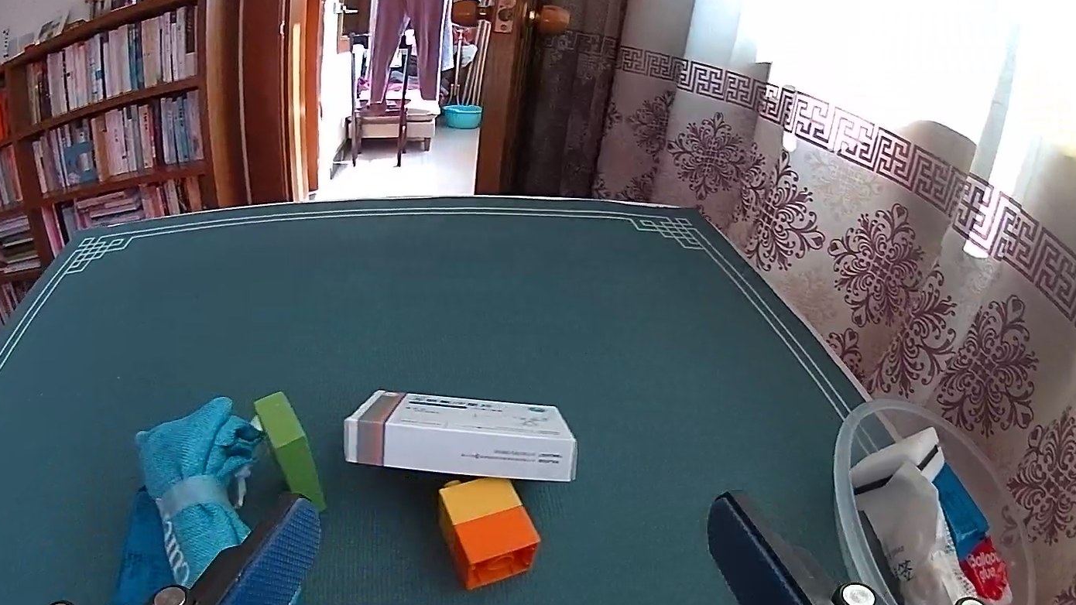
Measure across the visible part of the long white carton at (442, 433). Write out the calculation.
Actual size: about 10.1 cm
Endpoints: (344, 425), (575, 446)
Size in pixels = sqrt((575 - 344)^2 + (446 - 425)^2) = 232 px
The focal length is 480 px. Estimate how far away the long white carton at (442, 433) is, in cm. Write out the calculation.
Distance from the camera = focal length * actual size / size in pixels = 480 * 10.1 / 232 = 20.9 cm
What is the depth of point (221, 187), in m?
1.098
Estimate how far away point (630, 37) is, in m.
0.706
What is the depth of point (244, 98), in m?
1.092
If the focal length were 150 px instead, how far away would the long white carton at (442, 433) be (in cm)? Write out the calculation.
Distance from the camera = focal length * actual size / size in pixels = 150 * 10.1 / 232 = 6.5 cm
